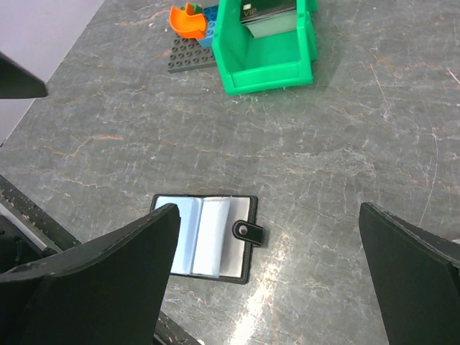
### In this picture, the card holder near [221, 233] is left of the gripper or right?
left

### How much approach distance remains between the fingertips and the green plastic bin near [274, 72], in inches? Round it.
10

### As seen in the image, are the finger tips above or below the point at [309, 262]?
above

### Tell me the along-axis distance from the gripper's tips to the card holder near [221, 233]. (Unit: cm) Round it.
10

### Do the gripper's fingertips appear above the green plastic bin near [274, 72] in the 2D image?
no

